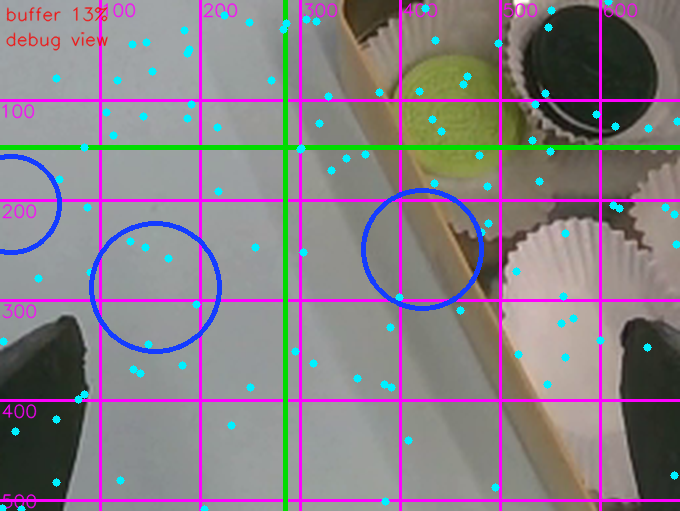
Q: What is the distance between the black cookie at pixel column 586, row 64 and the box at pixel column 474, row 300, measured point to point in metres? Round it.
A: 0.09
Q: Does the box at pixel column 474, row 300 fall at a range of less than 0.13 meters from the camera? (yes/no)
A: No.
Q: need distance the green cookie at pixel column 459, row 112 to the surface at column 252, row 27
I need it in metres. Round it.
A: 0.08
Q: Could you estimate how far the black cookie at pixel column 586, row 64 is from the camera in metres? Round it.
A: 0.34
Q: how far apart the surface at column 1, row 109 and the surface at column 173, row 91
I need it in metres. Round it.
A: 0.06
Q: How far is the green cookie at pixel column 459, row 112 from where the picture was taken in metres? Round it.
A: 0.35
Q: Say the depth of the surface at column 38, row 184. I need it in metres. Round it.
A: 0.36
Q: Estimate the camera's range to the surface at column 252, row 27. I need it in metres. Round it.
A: 0.37
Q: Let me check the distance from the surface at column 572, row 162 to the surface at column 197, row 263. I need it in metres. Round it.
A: 0.13
